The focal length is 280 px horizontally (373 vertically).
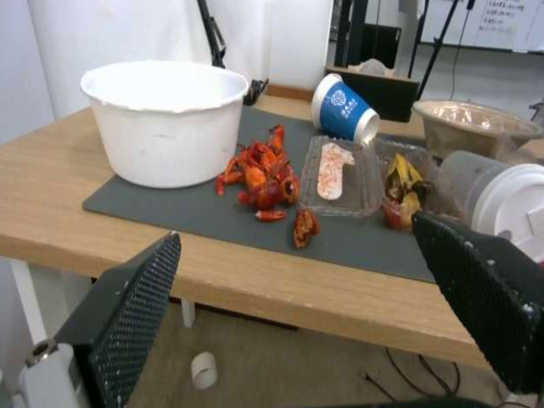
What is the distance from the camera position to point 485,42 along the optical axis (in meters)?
2.169

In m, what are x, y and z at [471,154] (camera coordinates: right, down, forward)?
(0.251, -0.046, 0.352)

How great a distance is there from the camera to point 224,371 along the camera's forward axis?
946 mm

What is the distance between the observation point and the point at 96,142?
1.398 ft

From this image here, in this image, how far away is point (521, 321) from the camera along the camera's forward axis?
0.222 feet

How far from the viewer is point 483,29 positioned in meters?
2.138

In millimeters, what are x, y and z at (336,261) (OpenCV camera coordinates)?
(63, 43, 275)

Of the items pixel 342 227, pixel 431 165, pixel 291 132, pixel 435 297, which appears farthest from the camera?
pixel 291 132

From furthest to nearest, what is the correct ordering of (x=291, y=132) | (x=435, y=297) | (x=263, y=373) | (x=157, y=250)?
(x=263, y=373), (x=291, y=132), (x=435, y=297), (x=157, y=250)

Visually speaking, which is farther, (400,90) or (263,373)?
(263,373)

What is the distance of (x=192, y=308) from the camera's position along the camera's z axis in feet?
3.484

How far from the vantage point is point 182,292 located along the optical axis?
24.7cm

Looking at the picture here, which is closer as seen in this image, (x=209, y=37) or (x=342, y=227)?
(x=342, y=227)

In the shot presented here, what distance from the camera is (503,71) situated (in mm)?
2402

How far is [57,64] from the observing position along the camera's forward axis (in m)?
0.869

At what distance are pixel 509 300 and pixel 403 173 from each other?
345 millimetres

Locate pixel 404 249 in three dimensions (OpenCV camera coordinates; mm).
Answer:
(141, 37, 299)

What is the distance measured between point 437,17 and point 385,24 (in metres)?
0.385

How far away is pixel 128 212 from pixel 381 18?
2.590 m

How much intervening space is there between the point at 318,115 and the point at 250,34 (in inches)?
13.44

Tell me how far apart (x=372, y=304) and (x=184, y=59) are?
0.759 meters

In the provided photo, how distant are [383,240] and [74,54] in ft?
3.192
